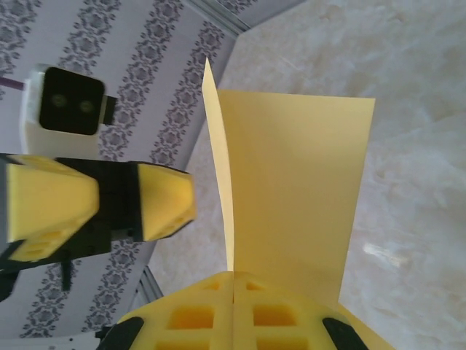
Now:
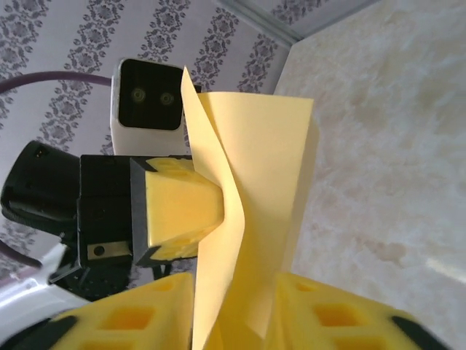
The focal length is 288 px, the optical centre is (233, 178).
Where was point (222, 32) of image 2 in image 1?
[165, 16]
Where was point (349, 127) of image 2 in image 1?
hidden
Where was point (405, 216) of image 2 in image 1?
hidden
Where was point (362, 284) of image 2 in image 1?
hidden
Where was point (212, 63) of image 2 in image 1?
[155, 49]
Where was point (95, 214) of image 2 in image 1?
moved
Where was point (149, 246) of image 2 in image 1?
moved
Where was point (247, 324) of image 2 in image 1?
moved
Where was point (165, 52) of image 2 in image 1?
[102, 33]
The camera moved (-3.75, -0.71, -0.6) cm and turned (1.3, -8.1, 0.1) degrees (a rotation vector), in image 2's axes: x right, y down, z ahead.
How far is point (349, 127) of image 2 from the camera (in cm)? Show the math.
Same point in image 1: hidden, so can't triangulate
Depth ≈ 48.8 cm
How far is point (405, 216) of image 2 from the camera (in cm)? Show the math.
Same point in image 1: hidden, so can't triangulate
Depth ≈ 34.7 cm
